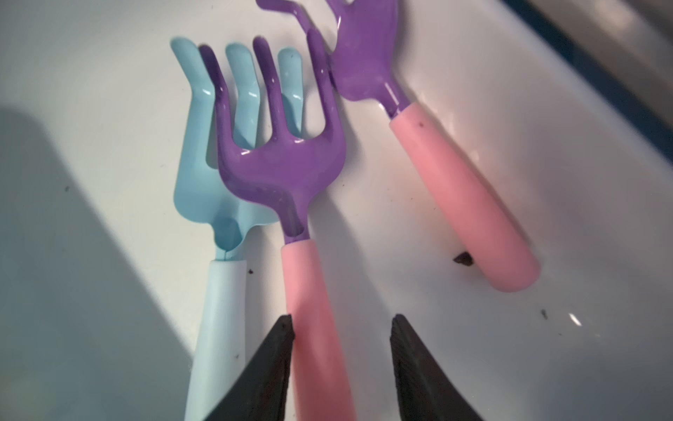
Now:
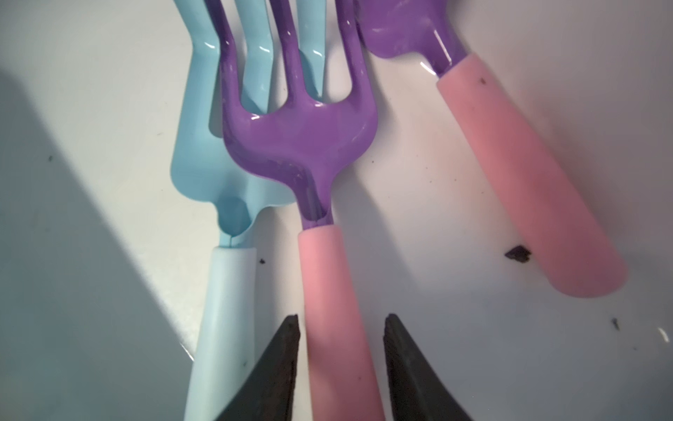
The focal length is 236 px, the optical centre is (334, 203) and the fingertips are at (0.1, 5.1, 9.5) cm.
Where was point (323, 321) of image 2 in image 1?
[303, 320]
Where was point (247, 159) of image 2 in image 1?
[239, 187]
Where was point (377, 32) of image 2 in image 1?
[345, 80]
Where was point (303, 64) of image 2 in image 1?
[284, 106]
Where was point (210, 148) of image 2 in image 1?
[207, 177]
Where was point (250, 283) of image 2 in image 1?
[241, 290]
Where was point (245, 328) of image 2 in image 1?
[237, 328]
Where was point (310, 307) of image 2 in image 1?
[292, 309]
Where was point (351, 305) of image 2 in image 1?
[324, 305]
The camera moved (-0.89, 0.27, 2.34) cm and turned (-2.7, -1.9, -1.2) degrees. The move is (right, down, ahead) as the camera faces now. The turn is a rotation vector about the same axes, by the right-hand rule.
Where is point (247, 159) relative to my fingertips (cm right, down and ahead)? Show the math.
Match in image 1: (239, 187)
Lens distortion: small, but non-square pixels can throw off triangulation
Estimated depth ≈ 10.2 cm
Right of the camera = (x − centre x) × depth ÷ focal length = (247 − 334) × 10.2 ÷ 236 = -3.8 cm
Down from the camera = (y − centre y) × depth ÷ focal length = (159 − 203) × 10.2 ÷ 236 = -1.9 cm
From the fingertips = (right, down, depth) − fingertips = (-3.8, -1.9, 10.2) − (0.1, 5.1, 9.5) = (-3.9, -7.0, 0.7) cm
Between the fingers? no
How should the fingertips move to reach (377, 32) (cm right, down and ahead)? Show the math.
Match in image 1: (345, 80)
Lens distortion: small
Without the rotation = (345, 80) rotated by (2.7, 1.9, 1.2) degrees = (356, 66)
Parallax in y = 66 − 32 = 34 px
Pixels from centre = 66 − 203 = -137 px
Depth = (focal length × move down − pixels from centre × move ahead) ÷ parallax = (236 × 0.27 − (-137) × 2.34) ÷ 34 = (63.72 − (-320.58)) ÷ 34 = 384.3 ÷ 34 = 11.3 cm
Right of the camera ≈ 2.1 cm
Down from the camera ≈ -7.6 cm
From the fingertips = (right, down, depth) − fingertips = (2.1, -7.6, 11.3) − (0.1, 5.1, 9.5) = (2.0, -12.7, 1.8) cm
Between the fingers? no
